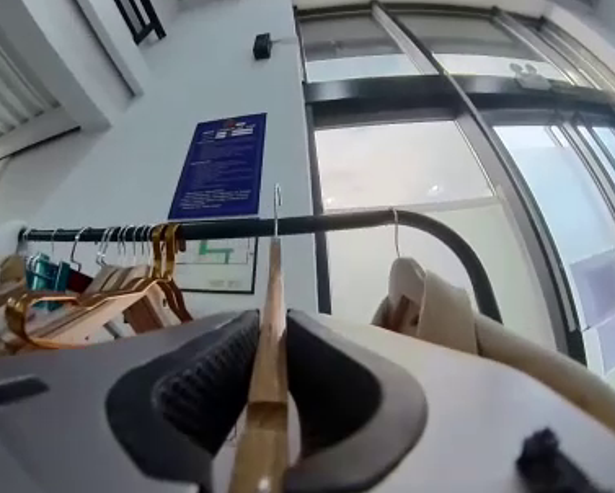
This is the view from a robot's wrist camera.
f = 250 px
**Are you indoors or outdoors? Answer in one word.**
Indoors

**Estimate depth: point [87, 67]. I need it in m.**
0.734m

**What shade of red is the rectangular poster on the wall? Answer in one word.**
Blue

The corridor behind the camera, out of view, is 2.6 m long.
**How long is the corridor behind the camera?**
It is 2.6 m long.

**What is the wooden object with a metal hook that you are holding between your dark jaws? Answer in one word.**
Hanger

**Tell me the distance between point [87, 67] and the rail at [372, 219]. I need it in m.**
1.516m

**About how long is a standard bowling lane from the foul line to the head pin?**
A standard bowling lane is about 18.3 metres (60 feet) from the foul line to the head pin.

